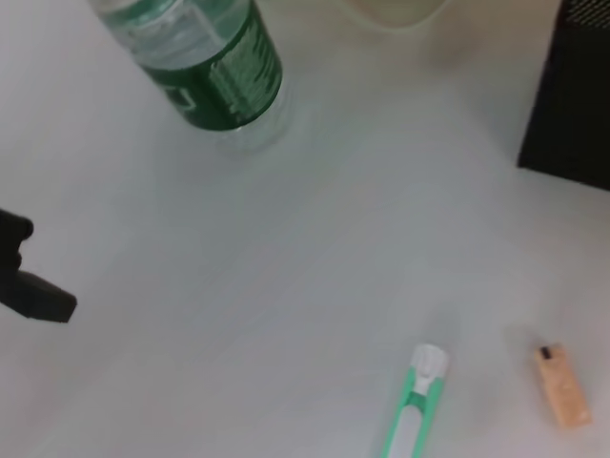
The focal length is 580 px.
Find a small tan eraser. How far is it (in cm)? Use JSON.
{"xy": [561, 386], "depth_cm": 22.5}
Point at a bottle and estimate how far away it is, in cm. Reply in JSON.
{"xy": [214, 67], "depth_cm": 24.3}
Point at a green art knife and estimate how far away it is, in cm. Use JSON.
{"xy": [414, 411], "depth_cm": 24.0}
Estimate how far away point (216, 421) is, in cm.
26.7
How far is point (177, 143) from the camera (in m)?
0.323
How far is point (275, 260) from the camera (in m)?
0.288
